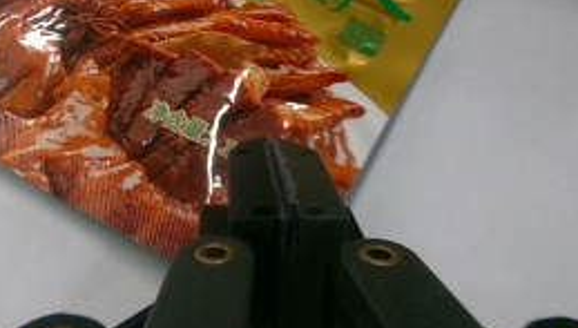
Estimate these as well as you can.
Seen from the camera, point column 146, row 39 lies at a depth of 6.3 inches.
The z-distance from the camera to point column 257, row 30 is 6.5 inches.
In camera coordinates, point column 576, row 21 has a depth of 7.5 inches.
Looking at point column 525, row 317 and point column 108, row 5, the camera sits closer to point column 525, row 317.
